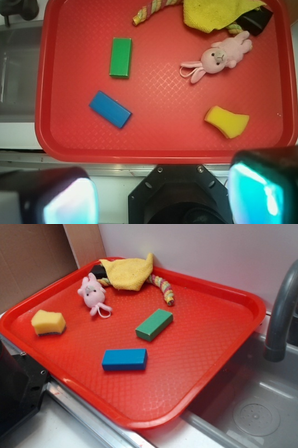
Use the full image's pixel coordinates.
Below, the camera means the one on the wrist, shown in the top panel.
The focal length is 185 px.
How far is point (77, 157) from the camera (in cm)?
26.8
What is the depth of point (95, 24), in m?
0.29
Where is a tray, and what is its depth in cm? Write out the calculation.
Pixel: (162, 149)
Opposite edges: (38, 70), (294, 70)
Apparent size = 294 − 38 = 256 px
True size ≈ 40.0 cm
Distance = focal length × true size / apparent size = 185 × 40.0 / 256 = 28.9 cm
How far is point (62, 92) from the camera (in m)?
0.28
